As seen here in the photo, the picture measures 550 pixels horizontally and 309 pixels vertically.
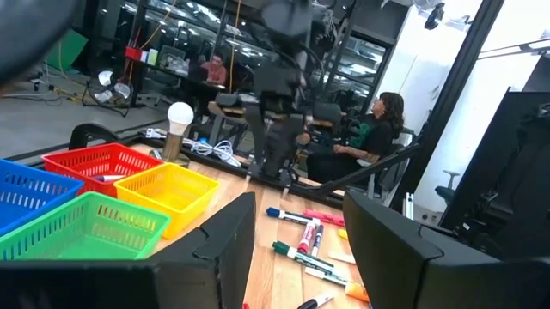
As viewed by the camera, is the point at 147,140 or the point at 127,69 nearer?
the point at 147,140

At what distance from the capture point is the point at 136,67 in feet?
12.299

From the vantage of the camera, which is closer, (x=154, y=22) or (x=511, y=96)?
(x=511, y=96)

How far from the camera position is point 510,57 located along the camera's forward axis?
3261mm

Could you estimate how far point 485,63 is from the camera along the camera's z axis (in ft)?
11.104

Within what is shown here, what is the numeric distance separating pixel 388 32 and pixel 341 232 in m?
4.299

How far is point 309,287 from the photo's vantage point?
40.8 cm

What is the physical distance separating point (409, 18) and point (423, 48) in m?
0.494

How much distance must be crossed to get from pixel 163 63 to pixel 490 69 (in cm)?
414.0

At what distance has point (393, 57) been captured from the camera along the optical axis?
3.957 meters

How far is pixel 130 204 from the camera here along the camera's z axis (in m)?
0.357

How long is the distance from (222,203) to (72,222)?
0.278 m

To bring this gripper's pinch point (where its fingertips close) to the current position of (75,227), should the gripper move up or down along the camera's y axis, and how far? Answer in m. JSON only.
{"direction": "down", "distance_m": 0.067}

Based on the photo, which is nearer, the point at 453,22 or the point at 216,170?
the point at 216,170

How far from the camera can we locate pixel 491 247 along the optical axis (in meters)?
0.755

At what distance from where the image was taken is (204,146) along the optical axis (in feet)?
2.686

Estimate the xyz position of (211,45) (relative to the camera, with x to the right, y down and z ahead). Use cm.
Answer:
(-91.4, -157.1, 391.0)

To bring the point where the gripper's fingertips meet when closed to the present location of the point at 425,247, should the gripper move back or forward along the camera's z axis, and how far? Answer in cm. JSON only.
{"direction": "back", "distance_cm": 4.6}

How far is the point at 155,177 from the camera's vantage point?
0.496 meters

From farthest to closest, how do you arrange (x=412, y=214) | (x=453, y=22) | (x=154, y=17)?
(x=154, y=17), (x=453, y=22), (x=412, y=214)

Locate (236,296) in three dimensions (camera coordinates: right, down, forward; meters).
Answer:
(-0.011, 0.038, 0.077)

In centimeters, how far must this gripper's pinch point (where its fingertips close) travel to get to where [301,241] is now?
41.9

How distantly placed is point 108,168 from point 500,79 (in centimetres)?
417.3

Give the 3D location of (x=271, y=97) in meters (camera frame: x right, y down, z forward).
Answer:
(-0.007, -0.087, 0.406)

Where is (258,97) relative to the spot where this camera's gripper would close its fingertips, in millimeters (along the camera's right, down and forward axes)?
(-37, -108, 302)

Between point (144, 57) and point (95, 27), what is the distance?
3.241 feet

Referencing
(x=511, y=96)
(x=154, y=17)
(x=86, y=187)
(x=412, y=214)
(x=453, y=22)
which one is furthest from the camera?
(x=154, y=17)
